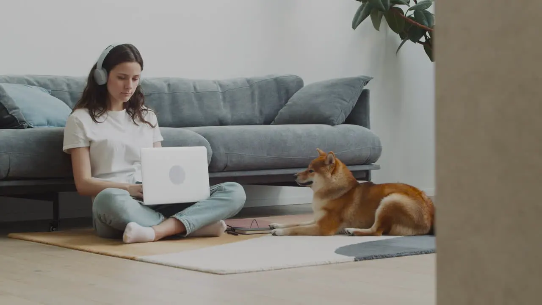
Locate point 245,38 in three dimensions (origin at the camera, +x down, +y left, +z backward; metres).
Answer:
(-0.78, 0.17, -4.62)

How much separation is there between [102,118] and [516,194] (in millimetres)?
2470

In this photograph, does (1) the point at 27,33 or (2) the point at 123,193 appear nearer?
(2) the point at 123,193

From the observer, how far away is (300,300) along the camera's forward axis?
1456 millimetres

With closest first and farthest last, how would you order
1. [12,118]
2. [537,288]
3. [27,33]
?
[537,288] → [12,118] → [27,33]

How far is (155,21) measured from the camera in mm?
4250

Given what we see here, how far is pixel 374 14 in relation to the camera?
4.82m

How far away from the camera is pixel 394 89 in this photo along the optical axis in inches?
205

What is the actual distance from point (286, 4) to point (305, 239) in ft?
8.42

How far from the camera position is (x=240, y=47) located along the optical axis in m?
4.60

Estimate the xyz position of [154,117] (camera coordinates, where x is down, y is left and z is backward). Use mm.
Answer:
(-158, 521, -3033)

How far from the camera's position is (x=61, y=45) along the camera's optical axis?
3.91m

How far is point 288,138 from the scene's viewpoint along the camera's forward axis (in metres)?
3.62

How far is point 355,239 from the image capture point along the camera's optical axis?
2578 millimetres

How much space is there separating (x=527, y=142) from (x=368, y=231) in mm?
2130

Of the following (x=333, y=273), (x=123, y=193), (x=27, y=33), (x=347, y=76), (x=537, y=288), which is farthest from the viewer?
(x=347, y=76)

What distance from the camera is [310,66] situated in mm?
4883

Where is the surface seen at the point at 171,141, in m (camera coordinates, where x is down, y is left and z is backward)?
(-0.05, 0.47, -3.21)

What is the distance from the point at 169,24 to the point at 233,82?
1.81ft

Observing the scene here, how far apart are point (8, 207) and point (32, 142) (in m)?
0.94

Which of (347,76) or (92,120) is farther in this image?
(347,76)

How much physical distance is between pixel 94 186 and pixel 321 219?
916 millimetres

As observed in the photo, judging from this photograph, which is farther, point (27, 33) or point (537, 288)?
point (27, 33)
